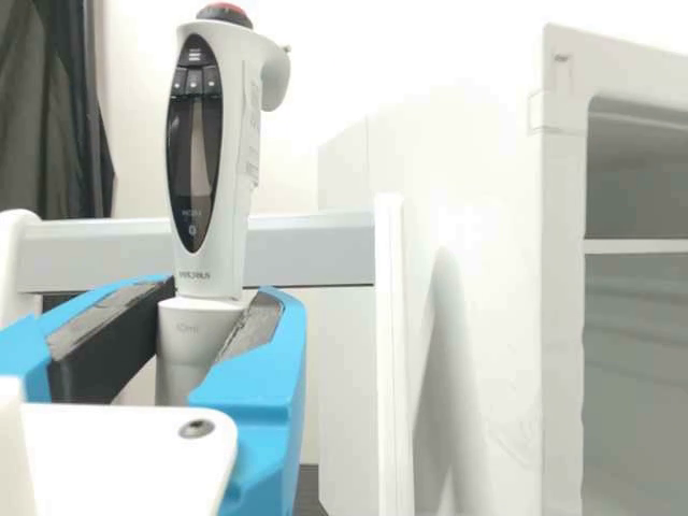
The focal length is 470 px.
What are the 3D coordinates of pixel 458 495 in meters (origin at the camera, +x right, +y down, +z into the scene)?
(0.076, 0.164, 0.325)

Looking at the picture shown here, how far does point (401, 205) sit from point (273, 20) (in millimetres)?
1012

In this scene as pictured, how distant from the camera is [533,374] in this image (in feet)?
0.852

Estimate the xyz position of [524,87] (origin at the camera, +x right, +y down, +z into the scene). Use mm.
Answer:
(96, -94, 259)

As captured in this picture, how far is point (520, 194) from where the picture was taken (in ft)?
0.865

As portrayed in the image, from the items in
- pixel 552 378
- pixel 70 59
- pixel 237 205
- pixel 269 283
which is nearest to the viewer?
pixel 237 205

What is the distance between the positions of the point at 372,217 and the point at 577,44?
15.1 cm

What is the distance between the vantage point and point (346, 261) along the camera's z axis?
1.010 ft

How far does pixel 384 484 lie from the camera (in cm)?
27.4

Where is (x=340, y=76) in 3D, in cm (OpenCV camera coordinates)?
(-1.9, -42.9, 111.3)

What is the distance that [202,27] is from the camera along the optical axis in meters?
0.113

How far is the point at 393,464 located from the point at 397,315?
8.6 centimetres

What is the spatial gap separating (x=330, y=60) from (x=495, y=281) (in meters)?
0.972

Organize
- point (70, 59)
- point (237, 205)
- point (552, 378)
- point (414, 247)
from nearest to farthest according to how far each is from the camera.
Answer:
point (237, 205), point (552, 378), point (414, 247), point (70, 59)

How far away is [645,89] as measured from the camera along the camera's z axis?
281 millimetres

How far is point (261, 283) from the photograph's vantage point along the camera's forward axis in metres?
0.312

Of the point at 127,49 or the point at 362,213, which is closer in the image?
the point at 362,213

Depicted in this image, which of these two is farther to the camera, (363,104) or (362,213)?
(363,104)

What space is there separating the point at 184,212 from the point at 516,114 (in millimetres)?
210

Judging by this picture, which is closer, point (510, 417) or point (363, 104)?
point (510, 417)

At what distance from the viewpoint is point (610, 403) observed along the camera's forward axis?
540 millimetres

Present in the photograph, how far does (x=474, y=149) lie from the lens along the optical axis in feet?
0.973

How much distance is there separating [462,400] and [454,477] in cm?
5.8
